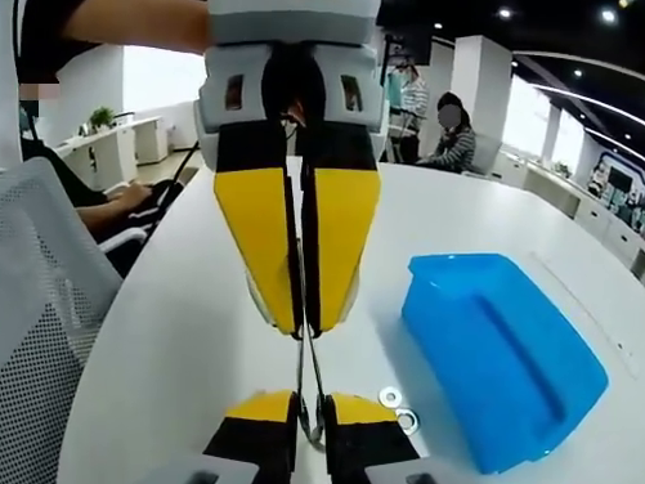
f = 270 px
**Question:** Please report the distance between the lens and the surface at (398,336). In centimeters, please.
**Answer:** 19.7 cm

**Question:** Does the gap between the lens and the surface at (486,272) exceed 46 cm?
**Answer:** no

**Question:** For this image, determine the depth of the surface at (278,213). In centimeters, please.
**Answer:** 7.3 cm

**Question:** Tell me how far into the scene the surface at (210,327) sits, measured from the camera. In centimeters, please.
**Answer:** 18.3 cm

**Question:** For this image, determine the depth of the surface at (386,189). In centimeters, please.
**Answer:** 51.0 cm

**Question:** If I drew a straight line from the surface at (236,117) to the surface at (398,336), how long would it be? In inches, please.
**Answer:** 7.3 in

